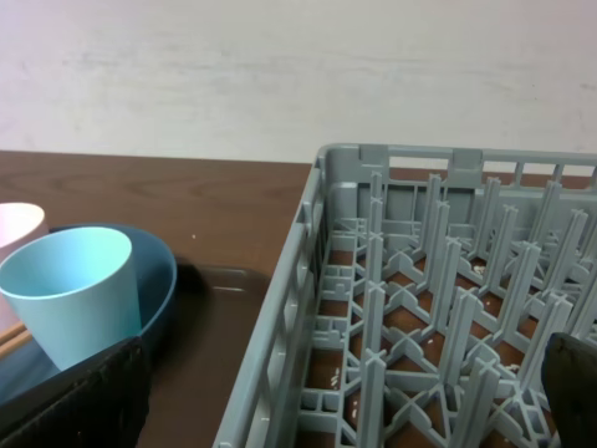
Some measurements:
the blue plate at pixel [24, 368] L-R distance from jaws ... left by 22.2 centimetres
forward gap from the fingertips along the gripper's axis to the light blue cup at pixel [65, 279] ... 16.8 centimetres
the blue plate at pixel [24, 368] offset from the gripper tips along pointing direction ... 14.1 centimetres
the light blue cup at pixel [65, 279] L/R of the gripper ... left
